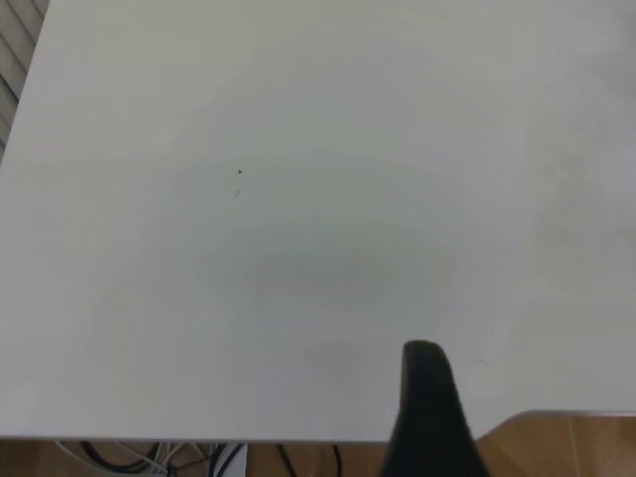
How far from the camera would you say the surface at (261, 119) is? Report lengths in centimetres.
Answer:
58.1 centimeters.
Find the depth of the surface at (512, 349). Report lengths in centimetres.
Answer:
48.3 centimeters.
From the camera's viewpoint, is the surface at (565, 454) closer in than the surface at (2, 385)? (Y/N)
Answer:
N.
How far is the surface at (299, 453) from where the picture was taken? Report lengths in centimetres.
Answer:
142.9 centimeters.
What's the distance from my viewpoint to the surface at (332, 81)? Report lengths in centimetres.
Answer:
59.8 centimeters.
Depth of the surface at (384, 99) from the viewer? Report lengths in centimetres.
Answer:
58.9 centimeters.
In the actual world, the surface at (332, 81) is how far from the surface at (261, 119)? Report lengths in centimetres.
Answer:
8.1 centimeters.
